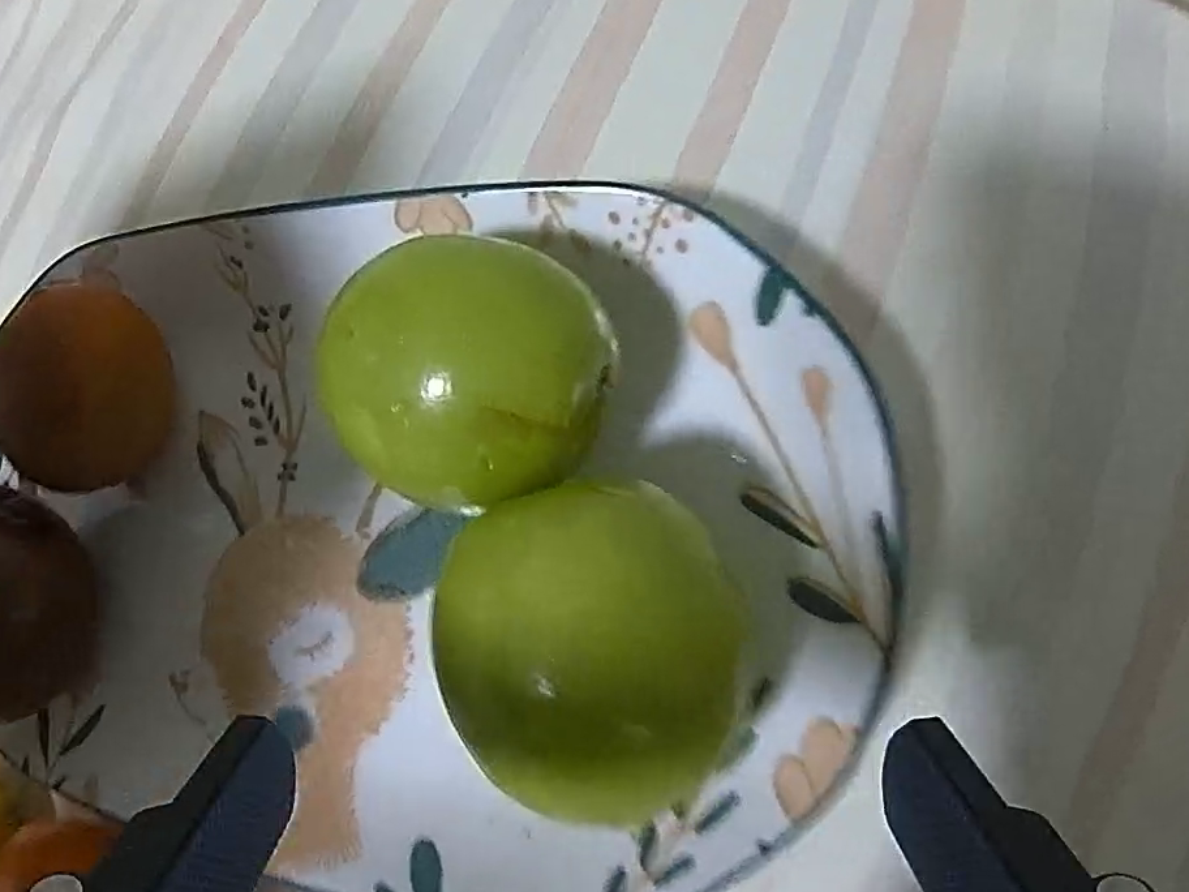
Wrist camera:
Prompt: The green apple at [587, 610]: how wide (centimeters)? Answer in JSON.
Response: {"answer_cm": 5.0}

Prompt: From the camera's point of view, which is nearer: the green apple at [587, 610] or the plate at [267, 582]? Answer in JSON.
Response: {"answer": "green apple"}

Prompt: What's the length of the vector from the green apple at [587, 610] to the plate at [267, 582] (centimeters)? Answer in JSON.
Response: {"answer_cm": 10.6}

